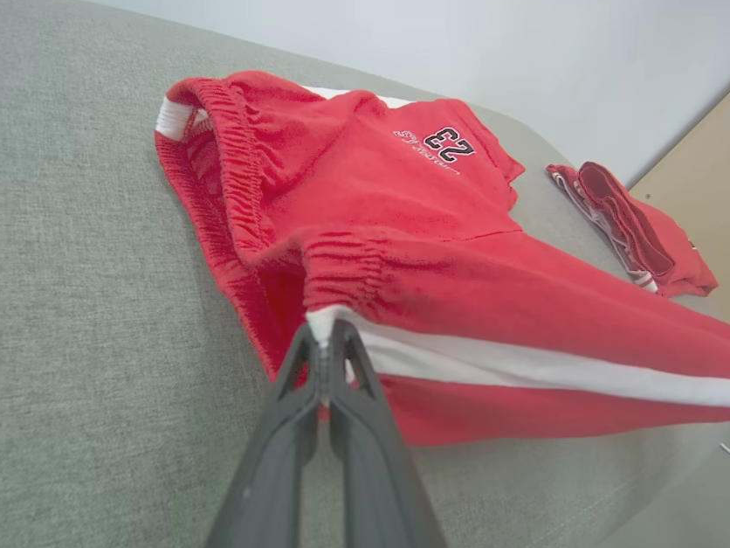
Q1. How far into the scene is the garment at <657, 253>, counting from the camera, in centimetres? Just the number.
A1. 38.5

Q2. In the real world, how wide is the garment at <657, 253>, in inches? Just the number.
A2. 2.0

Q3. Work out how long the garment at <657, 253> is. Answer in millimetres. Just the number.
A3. 167

